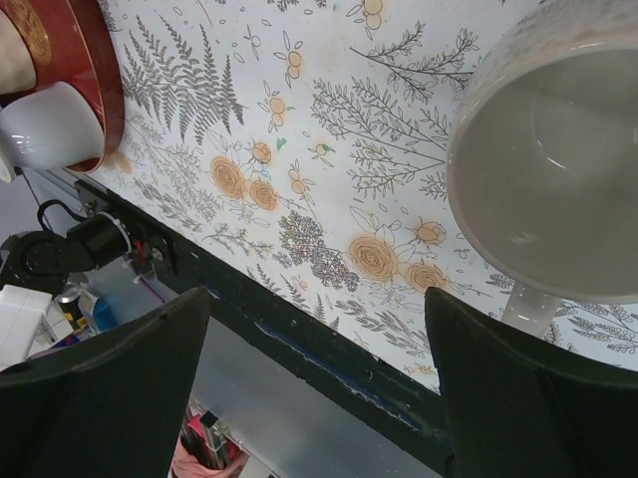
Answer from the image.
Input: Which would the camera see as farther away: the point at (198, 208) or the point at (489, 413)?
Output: The point at (198, 208) is the more distant one.
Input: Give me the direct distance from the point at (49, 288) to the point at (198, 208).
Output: Roughly 20.8 cm.
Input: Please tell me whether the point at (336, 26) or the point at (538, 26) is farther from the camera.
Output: The point at (336, 26) is deeper.
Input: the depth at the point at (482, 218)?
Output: Looks like 13.6 cm.
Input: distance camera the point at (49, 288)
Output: It's roughly 44.0 cm from the lens.
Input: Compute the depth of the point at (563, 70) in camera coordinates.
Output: Roughly 16.5 cm from the viewpoint.
